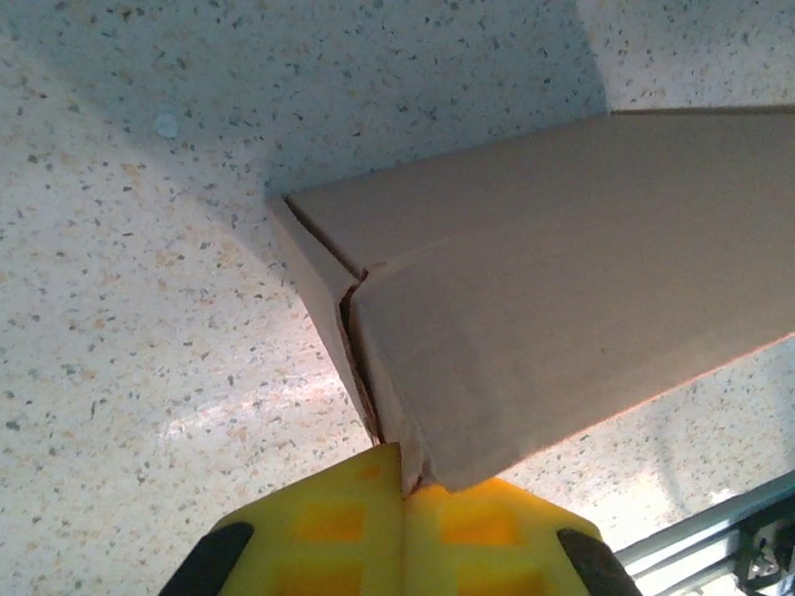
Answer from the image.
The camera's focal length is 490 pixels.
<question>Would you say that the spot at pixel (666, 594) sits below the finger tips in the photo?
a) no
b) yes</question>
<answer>b</answer>
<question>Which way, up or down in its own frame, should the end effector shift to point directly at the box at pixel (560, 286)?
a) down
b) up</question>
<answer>b</answer>
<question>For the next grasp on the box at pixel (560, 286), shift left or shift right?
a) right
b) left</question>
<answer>a</answer>
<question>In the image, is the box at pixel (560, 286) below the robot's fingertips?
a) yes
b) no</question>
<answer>b</answer>
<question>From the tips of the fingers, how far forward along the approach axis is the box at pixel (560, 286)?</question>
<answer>15 mm</answer>
